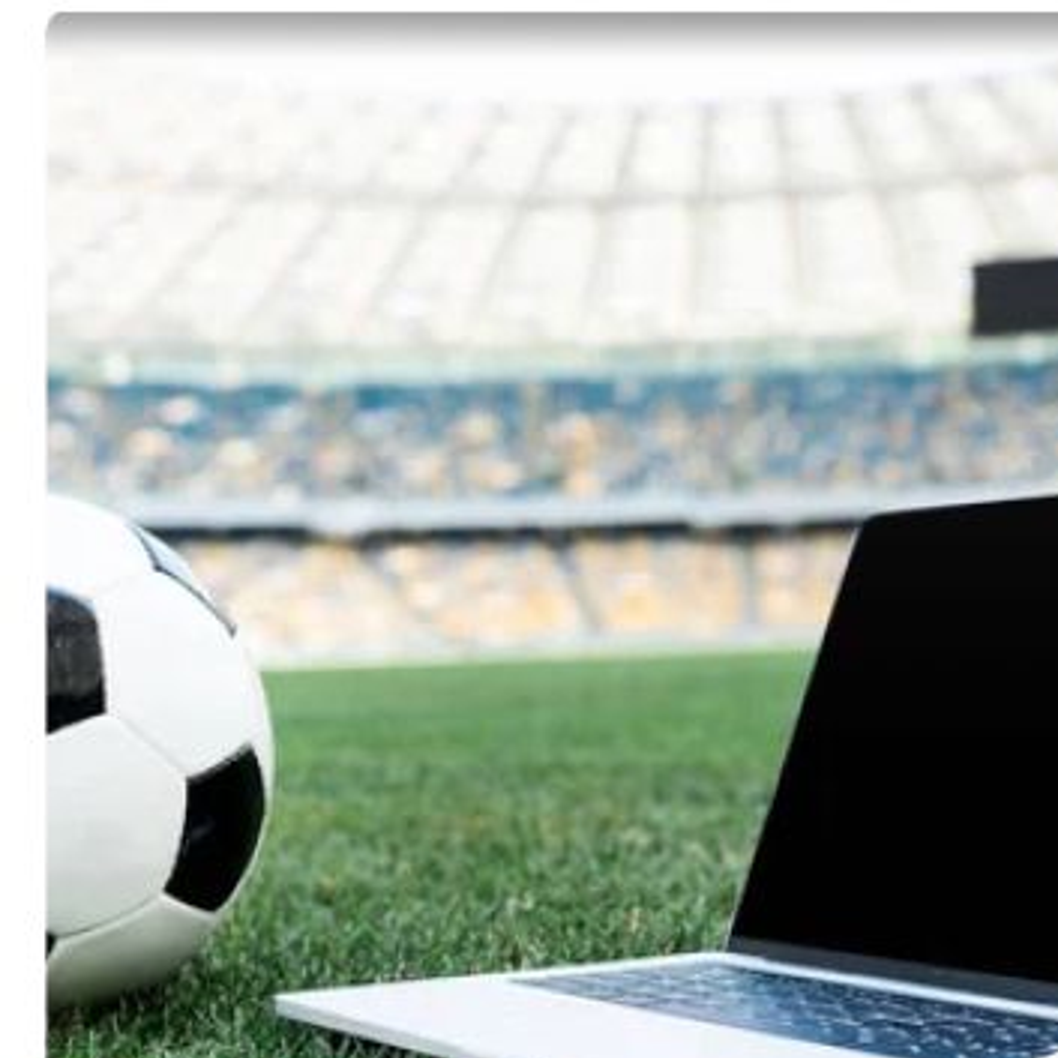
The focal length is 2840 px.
### what's the real distance the open laptop at (882, 855) to the laptop keyboard at (828, 1011)
About 8.1 cm, straight-line.

### Say the depth of the laptop keyboard.
The camera is 116.2 cm from the laptop keyboard.

### What's the range from the camera to the open laptop at (882, 855)?
Depth: 120.8 cm.

### If I drew a straight line from the spot at (954, 885) to the soccer ball at (142, 756), how long would it be?
Estimated: 34.5 cm.

### camera to the spot at (789, 37) distance pls
Approximately 113.0 cm.

### Camera-to-soccer ball at (142, 756) range?
I'd estimate 118.8 cm.

### What is the Euclidean distance between the spot at (1047, 891) and the spot at (789, 37)?
I'd say 36.5 cm.

